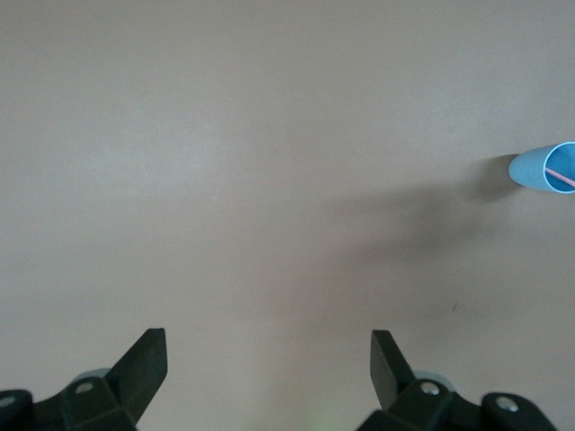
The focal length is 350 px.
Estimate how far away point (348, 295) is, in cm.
65.7
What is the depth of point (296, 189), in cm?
62.8
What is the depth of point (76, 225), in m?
0.63
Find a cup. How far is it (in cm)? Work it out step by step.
Pixel: (539, 168)
Edge pixels: (541, 147), (541, 189)
Apparent size = 189 - 147 = 42 px
Real size: about 6.8 cm
Distance from the camera = focal length * real size / apparent size = 350 * 6.8 / 42 = 56.7 cm
